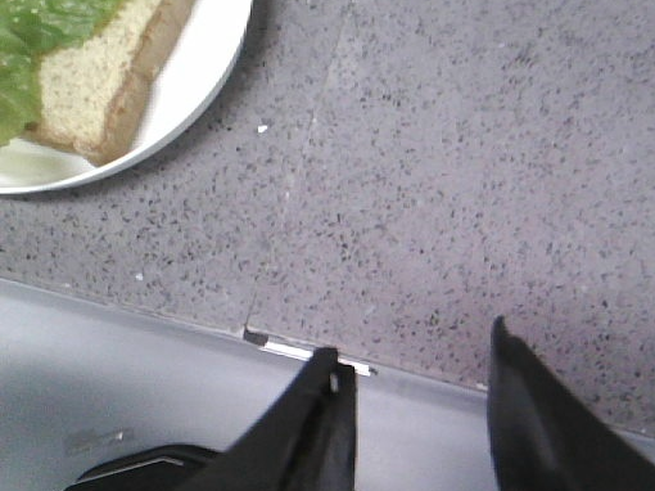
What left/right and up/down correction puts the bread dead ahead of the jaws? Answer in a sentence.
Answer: Go 13.1 centimetres to the left and 3.0 centimetres up.
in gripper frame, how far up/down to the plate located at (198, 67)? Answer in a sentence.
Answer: The up/down offset of the plate located at (198, 67) from the tool axis, in the end effector's frame, is 3.5 centimetres up.
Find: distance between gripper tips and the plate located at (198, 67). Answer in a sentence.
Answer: That's about 20.6 centimetres.
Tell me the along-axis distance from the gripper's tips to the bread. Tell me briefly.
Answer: Estimated 16.4 centimetres.
